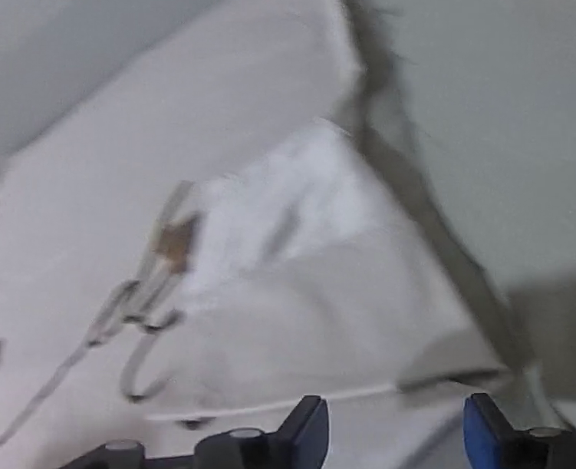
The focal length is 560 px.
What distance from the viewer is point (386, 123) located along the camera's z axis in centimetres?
30.5

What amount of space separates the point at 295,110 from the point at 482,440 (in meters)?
0.277

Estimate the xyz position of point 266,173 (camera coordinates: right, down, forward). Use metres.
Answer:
(-0.012, -0.033, 0.312)

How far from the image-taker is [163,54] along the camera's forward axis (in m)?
0.533

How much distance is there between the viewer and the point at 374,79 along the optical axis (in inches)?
13.26

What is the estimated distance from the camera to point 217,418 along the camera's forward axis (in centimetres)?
22.1

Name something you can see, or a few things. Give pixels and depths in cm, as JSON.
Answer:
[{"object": "shirt", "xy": [250, 234], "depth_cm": 28.3}]

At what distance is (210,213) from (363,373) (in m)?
0.151

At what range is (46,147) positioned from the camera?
575 millimetres

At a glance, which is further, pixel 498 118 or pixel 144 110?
pixel 144 110

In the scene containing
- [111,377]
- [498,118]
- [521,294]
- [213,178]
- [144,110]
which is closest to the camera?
[521,294]

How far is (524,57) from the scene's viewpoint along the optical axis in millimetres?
221

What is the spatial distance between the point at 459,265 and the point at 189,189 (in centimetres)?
19.6

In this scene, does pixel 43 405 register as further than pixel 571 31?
Yes

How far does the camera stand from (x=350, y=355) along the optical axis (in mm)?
206

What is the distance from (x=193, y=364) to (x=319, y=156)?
4.81 inches

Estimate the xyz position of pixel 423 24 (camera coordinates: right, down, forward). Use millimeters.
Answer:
(75, -123, 309)

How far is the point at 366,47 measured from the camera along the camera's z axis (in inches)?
14.30
